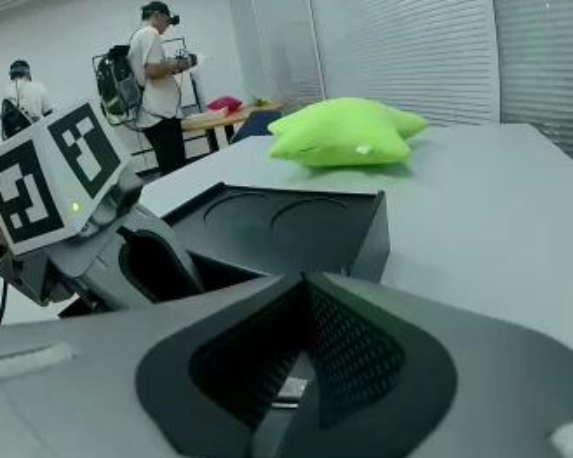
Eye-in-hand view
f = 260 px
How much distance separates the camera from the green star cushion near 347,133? 46.1 centimeters.
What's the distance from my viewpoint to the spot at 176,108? Maybe 167.1 centimeters.
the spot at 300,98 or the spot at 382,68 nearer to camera That would be the spot at 382,68.
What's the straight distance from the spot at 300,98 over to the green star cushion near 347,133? roughly 149.1 centimeters
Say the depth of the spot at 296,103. Close to 182.9 centimeters.
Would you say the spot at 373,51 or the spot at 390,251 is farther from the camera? It would be the spot at 373,51.
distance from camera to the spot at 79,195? It's roughly 13.8 centimeters from the lens.
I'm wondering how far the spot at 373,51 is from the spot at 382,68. Close to 9.4 centimeters.
